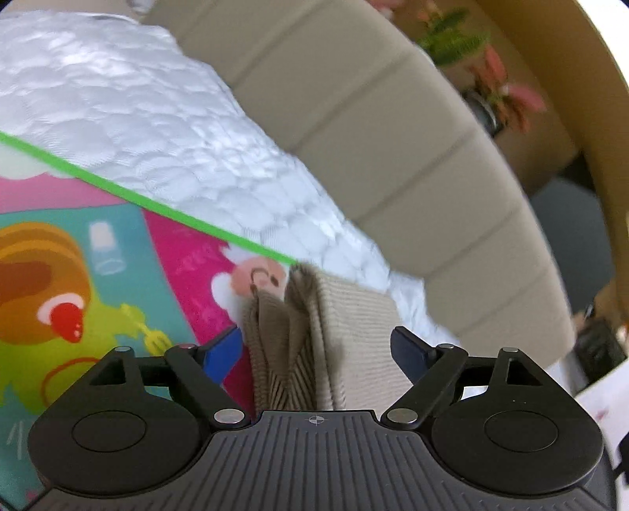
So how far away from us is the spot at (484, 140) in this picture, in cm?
45.1 centimeters.
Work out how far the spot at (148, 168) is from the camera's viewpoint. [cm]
23.5 centimeters.
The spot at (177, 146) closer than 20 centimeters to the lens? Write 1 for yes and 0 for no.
0
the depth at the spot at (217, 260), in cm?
24.3 centimeters.
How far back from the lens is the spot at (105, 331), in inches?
5.4 inches.
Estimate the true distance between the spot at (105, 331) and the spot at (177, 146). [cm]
22.6 centimeters.
